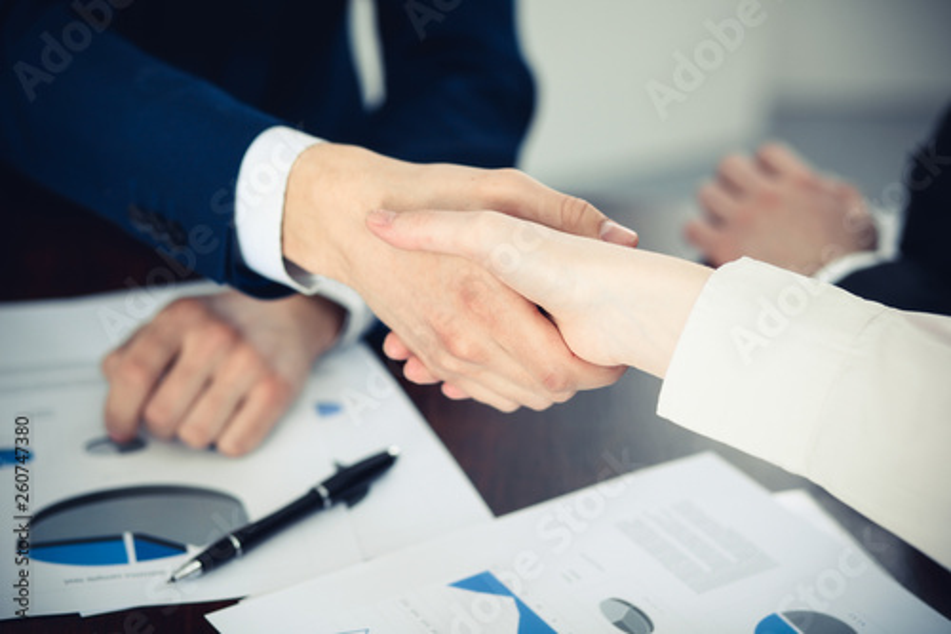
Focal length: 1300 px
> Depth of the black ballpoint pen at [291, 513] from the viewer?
About 614 mm from the camera.
